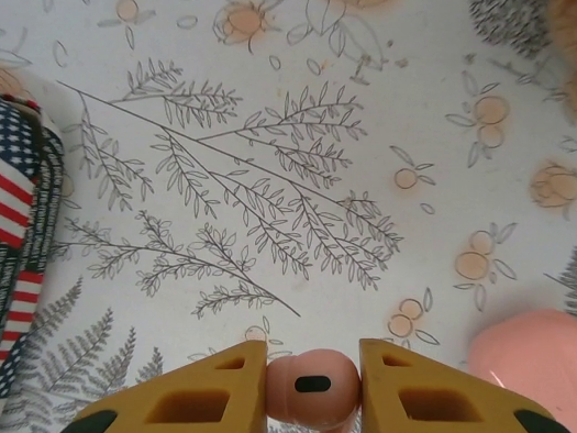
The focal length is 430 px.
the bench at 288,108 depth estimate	0.17 m
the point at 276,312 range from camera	0.18 m
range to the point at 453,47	0.16 m
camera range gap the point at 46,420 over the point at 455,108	0.03 m
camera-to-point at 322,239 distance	0.17 m
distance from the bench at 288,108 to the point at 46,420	0.17 m
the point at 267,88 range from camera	0.17 m
